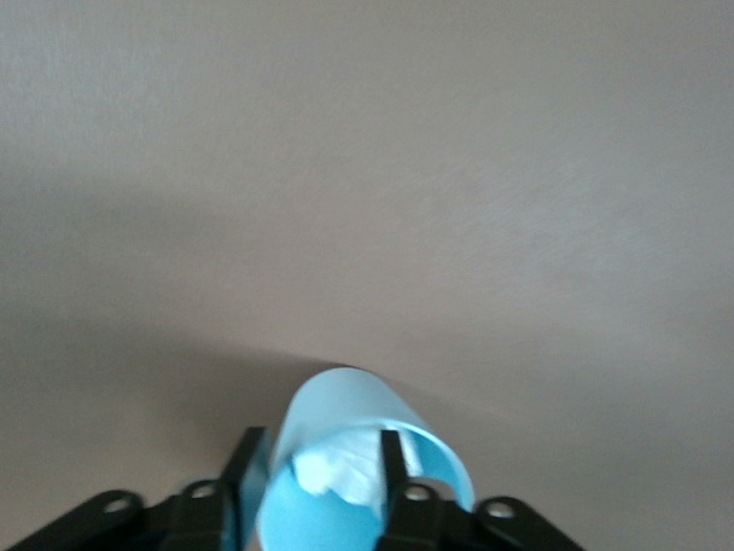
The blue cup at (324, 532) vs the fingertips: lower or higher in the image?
lower

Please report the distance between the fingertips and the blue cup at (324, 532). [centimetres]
4 cm

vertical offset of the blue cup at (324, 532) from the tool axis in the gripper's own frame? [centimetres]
down 3 cm

